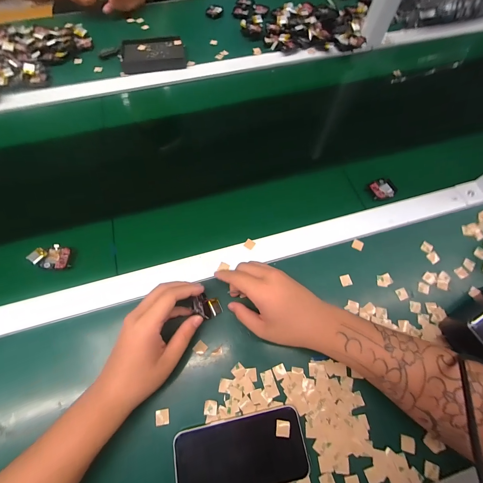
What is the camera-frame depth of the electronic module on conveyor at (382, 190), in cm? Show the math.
Edge pixels: (369, 189), (396, 189)
Physical size across the line of sight ≈ 4.7 cm
Size in pixels = 396 - 369 = 27 px
Focal length ≈ 250 px
Distance = focal length * physical size / size in pixels = 250 * 4.7 / 27 = 43.5 cm
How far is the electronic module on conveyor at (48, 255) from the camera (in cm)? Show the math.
Edge pixels: (25, 257), (70, 259)
Physical size across the line of sight ≈ 6.6 cm
Size in pixels = sqrt((70 - 25)^2 + (259 - 257)^2) = 45 px
Distance = focal length * physical size / size in pixels = 250 * 6.6 / 45 = 36.7 cm
